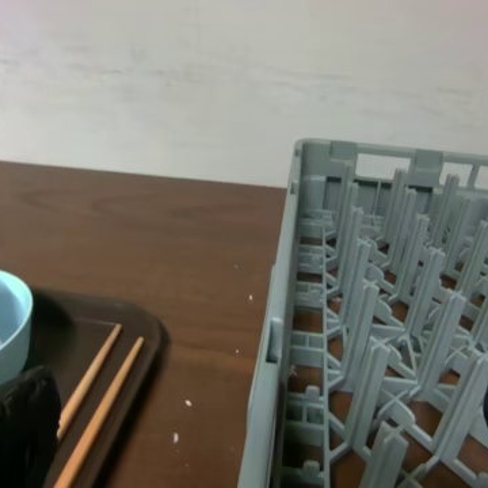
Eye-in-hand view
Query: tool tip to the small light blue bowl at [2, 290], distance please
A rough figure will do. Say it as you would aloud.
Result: twenty-nine centimetres
